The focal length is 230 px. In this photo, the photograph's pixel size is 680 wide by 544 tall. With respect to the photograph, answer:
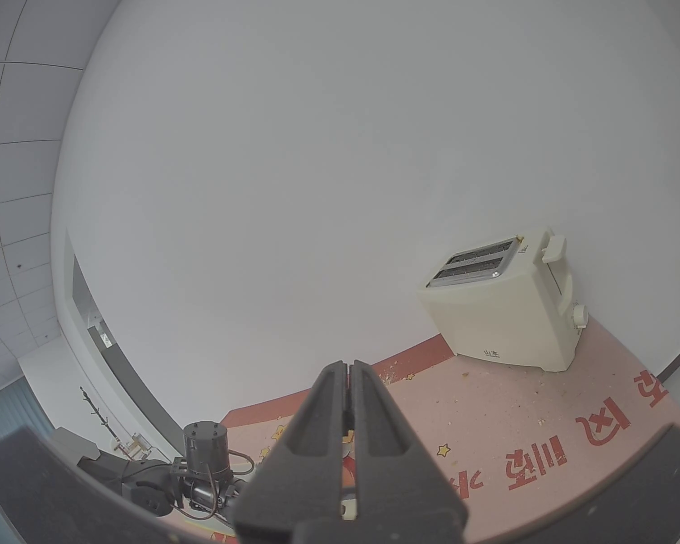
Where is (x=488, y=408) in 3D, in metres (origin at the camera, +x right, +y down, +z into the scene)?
(0.200, 0.193, 0.262)

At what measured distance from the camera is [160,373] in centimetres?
104.3

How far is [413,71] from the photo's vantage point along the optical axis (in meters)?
0.327

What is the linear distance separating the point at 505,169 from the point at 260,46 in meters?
0.598

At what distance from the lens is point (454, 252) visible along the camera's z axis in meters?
0.417

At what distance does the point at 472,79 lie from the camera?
29.9cm

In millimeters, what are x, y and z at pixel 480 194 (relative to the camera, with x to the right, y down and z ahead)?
(261, -139, 374)

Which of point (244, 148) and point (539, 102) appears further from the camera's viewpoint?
point (244, 148)

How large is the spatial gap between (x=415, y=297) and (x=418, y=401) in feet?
0.681

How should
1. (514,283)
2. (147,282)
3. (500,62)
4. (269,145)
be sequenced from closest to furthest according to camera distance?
(514,283) → (500,62) → (269,145) → (147,282)

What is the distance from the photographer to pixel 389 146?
0.395 m

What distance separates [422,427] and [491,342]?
0.549 ft

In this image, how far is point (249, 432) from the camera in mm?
631

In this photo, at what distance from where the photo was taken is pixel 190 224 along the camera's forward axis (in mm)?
611

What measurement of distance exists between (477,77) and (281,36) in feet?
1.412

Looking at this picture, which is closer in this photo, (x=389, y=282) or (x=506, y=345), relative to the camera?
(x=506, y=345)

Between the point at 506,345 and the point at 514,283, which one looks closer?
the point at 514,283

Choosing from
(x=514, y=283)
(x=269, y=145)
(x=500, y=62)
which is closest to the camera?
(x=514, y=283)

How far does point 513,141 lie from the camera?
12.54 inches

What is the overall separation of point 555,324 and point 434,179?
12.27 inches

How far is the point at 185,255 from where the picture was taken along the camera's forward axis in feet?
2.157

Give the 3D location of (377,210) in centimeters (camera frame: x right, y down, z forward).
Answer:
(7.3, -12.1, 44.5)

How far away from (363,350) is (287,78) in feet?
2.150
